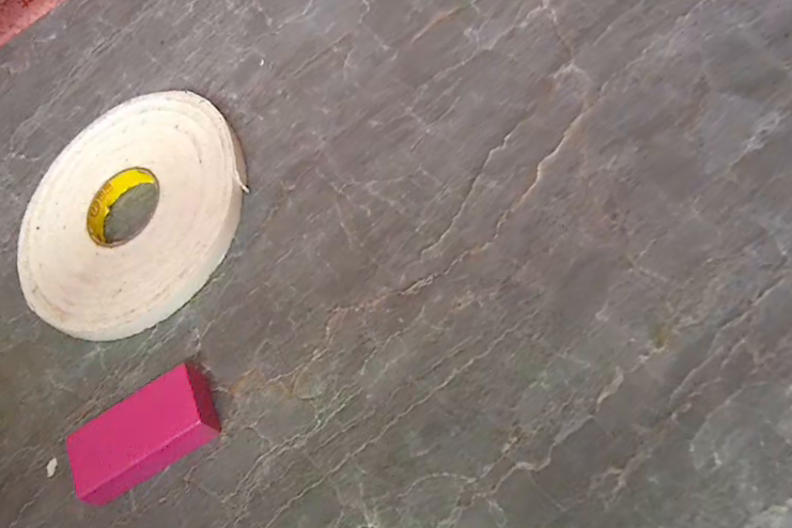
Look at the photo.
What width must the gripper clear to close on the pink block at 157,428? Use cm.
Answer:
around 3cm
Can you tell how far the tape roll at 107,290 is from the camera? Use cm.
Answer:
around 33cm
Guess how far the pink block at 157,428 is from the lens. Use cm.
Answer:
around 29cm
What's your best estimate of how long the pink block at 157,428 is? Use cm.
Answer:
around 6cm
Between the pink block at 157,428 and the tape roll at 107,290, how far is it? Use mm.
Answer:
around 78mm
